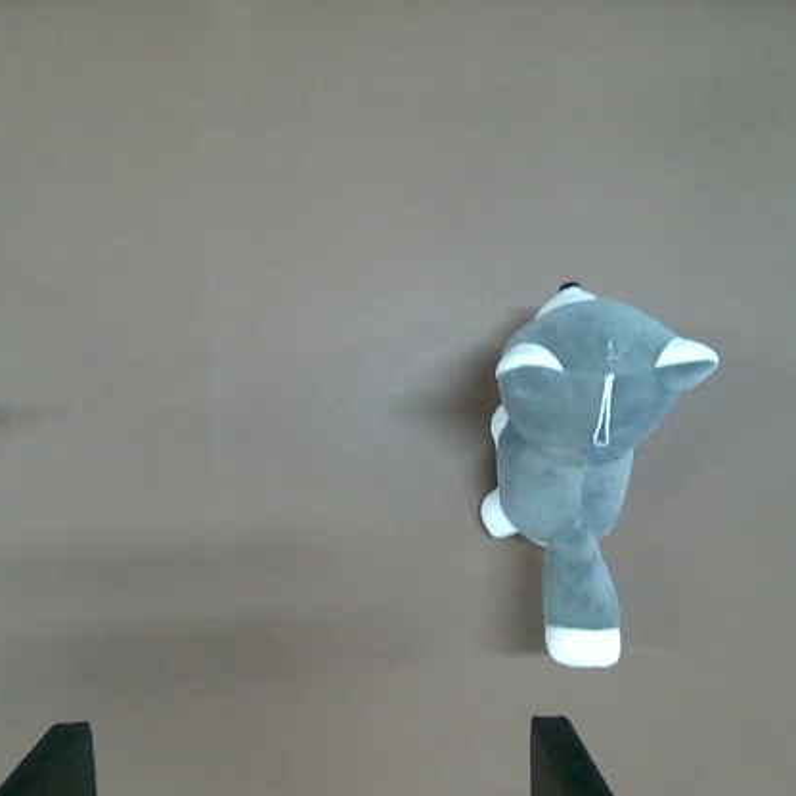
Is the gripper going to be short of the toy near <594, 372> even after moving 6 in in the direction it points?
yes

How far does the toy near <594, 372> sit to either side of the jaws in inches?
right by 6.3 in

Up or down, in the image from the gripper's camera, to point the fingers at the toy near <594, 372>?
up

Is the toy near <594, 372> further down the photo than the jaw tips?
no

